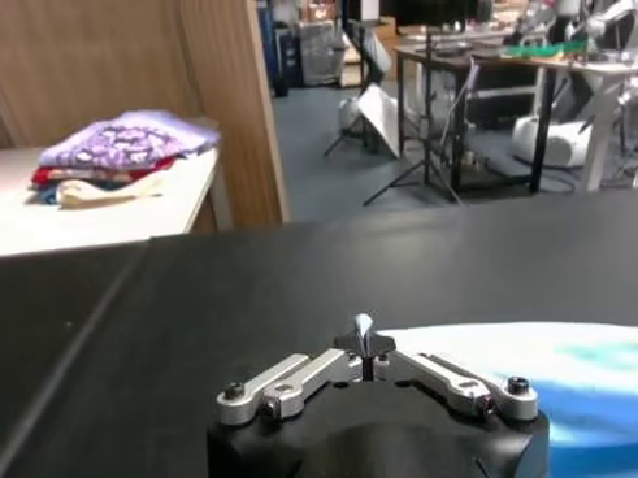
Please report the distance between the lens and the spot at pixel x=447, y=300. Reply in plain English. I'd estimate 401 millimeters.
Please report the distance between the lens and the spot at pixel x=69, y=270. Reply in plain English. I'd estimate 522 millimeters.
Please report the distance between the lens and the spot at pixel x=205, y=138. Reply in plain English. I'd estimate 910 millimeters.
Please report the distance between the lens and the spot at pixel x=408, y=131. Reply in plain English. I'd estimate 3240 millimeters.
